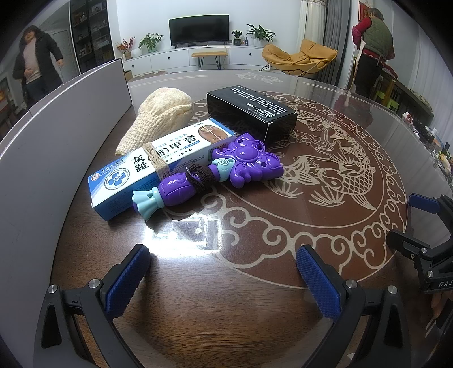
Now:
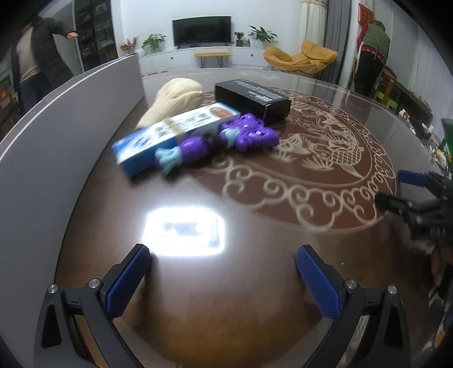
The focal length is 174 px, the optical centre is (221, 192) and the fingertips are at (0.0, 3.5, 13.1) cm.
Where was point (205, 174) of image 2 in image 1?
[193, 220]
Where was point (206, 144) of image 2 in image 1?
[193, 182]
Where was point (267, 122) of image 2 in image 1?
[269, 142]
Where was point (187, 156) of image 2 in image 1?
[170, 199]
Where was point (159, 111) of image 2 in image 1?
[140, 133]
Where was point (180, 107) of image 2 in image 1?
[164, 125]
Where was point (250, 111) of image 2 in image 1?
[248, 128]
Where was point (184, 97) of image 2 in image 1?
[169, 113]
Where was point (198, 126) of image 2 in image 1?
[184, 155]
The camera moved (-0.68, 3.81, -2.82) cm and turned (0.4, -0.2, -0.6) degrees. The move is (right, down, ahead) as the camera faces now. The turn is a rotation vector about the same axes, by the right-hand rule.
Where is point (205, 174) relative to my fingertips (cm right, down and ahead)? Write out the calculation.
In image 1: (193, 220)
Lens distortion: small
Without the rotation = (193, 220) rotated by (-0.4, 0.2, 0.6) degrees = (193, 221)
Shift in y = 221 − 174 = 47 px
Pixels from centre = 221 − 192 = 29 px
Depth = (focal length × move down − pixels from centre × move ahead) ÷ shift = (174 × 3.81 − 29 × (-2.82)) ÷ 47 = (662.94 − (-81.78)) ÷ 47 = 744.72 ÷ 47 = 15.8 cm
Right of the camera = (x − centre x) × depth ÷ focal length = (205 − 221) × 15.8 ÷ 174 = -1.5 cm
Down from the camera = (y − centre y) × depth ÷ focal length = (174 − 192) × 15.8 ÷ 174 = -1.6 cm
From the fingertips = (right, down, depth) − fingertips = (-1.5, -1.6, 15.8) − (0.0, 3.5, 13.1) = (-1.5, -5.1, 2.7) cm
Between the fingers? no
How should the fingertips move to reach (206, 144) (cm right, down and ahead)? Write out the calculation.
In image 1: (193, 182)
Lens distortion: small
Without the rotation = (193, 182) rotated by (-0.4, 0.2, 0.6) degrees = (194, 183)
Shift in y = 183 − 144 = 39 px
Pixels from centre = 183 − 192 = -9 px
Depth = (focal length × move down − pixels from centre × move ahead) ÷ shift = (174 × 3.81 − (-9) × (-2.82)) ÷ 39 = (662.94 − 25.38) ÷ 39 = 637.56 ÷ 39 = 16.3 cm
Right of the camera ≈ -1.5 cm
Down from the camera ≈ -4.7 cm
From the fingertips = (right, down, depth) − fingertips = (-1.5, -4.7, 16.3) − (0.0, 3.5, 13.1) = (-1.5, -8.2, 3.2) cm
Between the fingers? no
